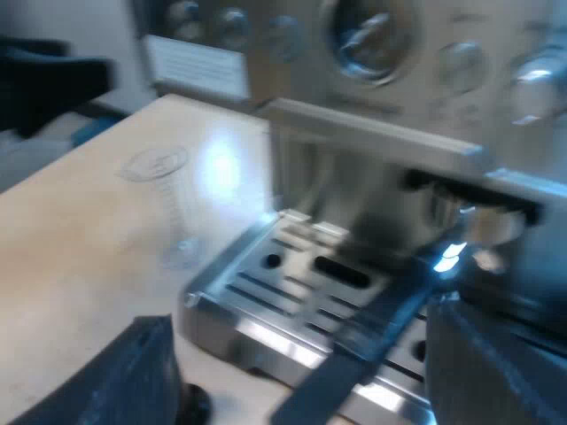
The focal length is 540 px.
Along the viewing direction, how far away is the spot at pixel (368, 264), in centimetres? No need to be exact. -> ~44 centimetres
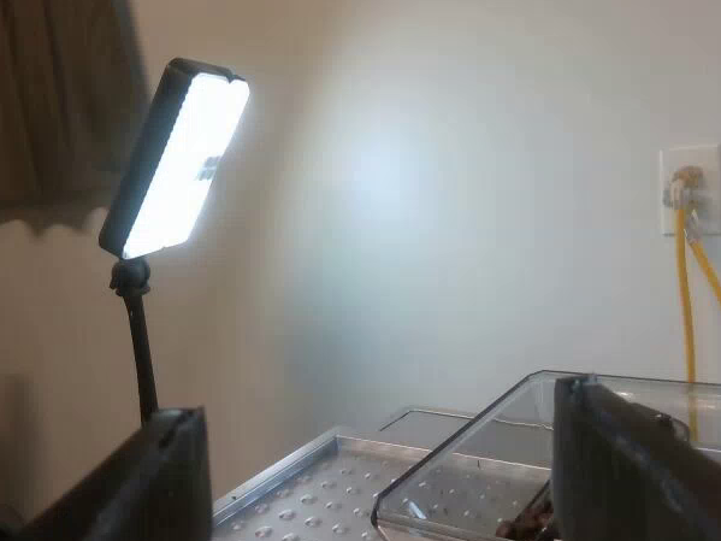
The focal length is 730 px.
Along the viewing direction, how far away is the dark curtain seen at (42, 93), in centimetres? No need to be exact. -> ~174 centimetres
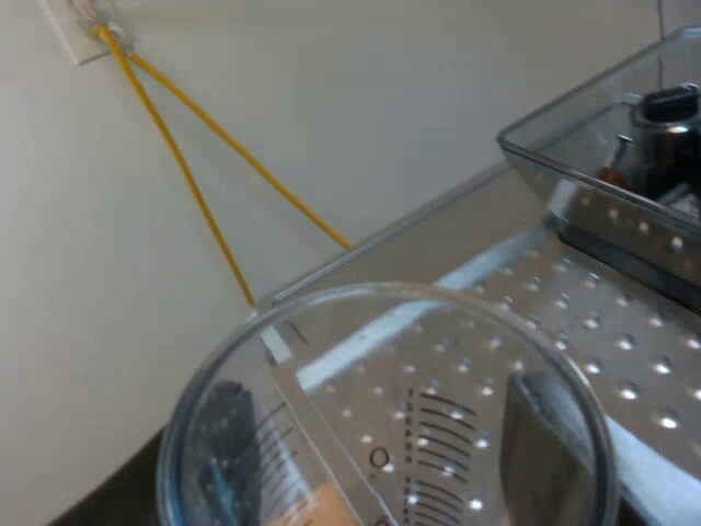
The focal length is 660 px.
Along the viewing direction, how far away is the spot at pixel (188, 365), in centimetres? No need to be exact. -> ~108 centimetres
